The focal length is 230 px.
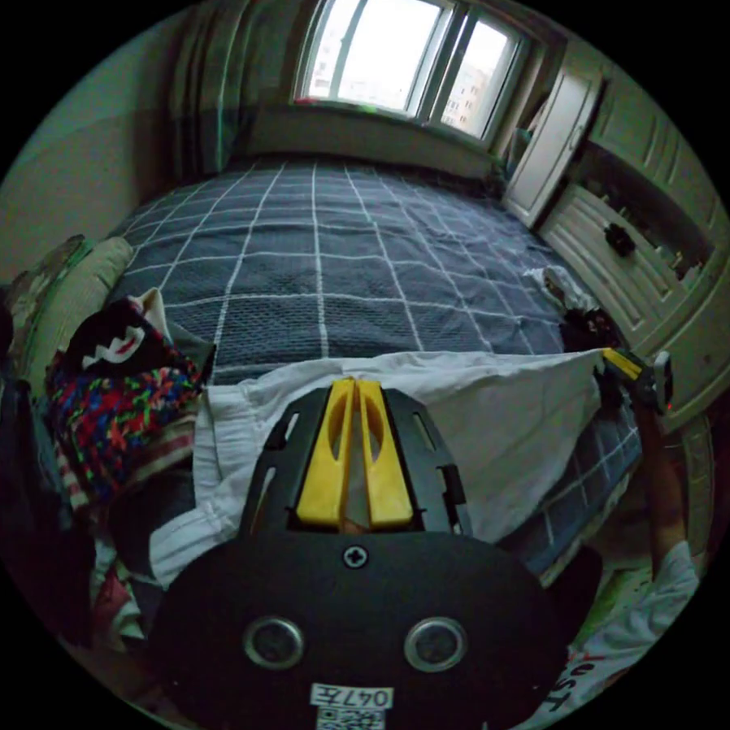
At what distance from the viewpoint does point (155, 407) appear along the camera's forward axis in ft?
0.682

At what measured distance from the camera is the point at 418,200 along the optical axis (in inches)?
40.42

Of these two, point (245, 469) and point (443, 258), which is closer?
point (245, 469)

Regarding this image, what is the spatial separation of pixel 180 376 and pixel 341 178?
50.04 inches

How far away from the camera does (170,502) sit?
0.207m

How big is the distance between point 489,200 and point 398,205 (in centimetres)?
119.3

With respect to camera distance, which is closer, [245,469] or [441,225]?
[245,469]

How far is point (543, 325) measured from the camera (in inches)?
26.22

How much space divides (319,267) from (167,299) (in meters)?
0.365

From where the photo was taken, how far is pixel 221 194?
2.370 ft

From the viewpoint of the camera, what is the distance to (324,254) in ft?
1.828

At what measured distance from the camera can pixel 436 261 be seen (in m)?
0.687

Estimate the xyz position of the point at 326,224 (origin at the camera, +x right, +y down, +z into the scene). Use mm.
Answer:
(-119, -448, 654)

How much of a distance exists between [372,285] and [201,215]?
2.355ft

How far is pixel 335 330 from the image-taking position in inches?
16.69

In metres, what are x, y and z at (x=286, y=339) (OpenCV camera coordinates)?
(-0.138, -0.046, 0.390)

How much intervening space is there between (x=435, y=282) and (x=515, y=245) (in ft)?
2.924

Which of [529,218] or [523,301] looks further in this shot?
[529,218]

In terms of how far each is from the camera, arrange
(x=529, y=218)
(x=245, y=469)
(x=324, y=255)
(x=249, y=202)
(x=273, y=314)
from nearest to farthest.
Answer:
(x=245, y=469) → (x=273, y=314) → (x=324, y=255) → (x=249, y=202) → (x=529, y=218)

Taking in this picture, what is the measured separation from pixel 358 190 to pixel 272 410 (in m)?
1.090

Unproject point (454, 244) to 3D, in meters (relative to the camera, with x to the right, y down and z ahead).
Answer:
(0.358, -0.485, 0.814)

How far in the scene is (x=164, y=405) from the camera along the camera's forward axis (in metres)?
0.218

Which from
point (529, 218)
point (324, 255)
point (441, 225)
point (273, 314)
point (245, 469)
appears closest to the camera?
point (245, 469)
